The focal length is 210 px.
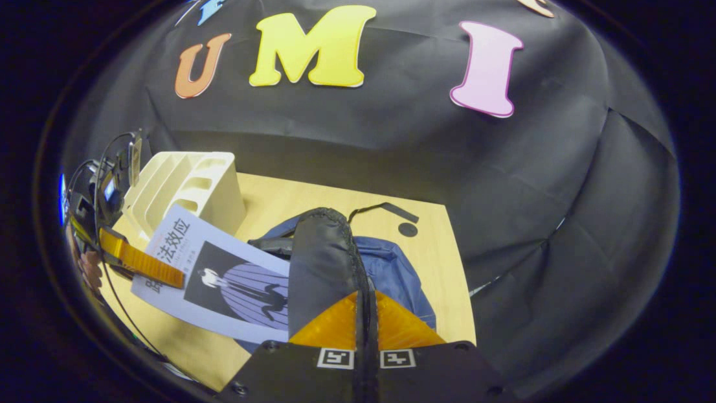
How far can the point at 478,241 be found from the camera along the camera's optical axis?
64.6 centimetres

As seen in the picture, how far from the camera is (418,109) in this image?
0.469 m

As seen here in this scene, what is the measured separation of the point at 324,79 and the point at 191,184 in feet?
1.465

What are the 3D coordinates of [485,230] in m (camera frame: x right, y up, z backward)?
(0.423, -0.102, -0.611)

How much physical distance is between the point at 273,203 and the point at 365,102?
0.422 m

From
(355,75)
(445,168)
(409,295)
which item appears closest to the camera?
(409,295)

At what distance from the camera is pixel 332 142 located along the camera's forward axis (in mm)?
584

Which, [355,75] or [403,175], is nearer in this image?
[355,75]

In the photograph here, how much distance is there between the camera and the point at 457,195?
0.604 meters

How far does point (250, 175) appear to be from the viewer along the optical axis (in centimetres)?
74.0

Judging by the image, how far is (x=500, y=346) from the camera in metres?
0.498

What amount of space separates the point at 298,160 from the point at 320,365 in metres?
0.660

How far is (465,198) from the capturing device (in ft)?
1.947

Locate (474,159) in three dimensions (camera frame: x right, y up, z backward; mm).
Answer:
(314, 138, -509)

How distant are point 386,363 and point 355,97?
572 millimetres

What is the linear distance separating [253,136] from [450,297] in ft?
2.522

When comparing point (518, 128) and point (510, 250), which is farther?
point (510, 250)

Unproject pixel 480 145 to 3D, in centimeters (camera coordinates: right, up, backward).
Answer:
(31.8, 17.4, -47.9)

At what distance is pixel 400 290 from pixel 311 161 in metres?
0.491

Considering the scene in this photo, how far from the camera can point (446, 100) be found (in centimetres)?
43.3

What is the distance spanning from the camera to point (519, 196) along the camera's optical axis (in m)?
0.502

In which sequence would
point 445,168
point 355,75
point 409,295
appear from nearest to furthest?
1. point 409,295
2. point 355,75
3. point 445,168
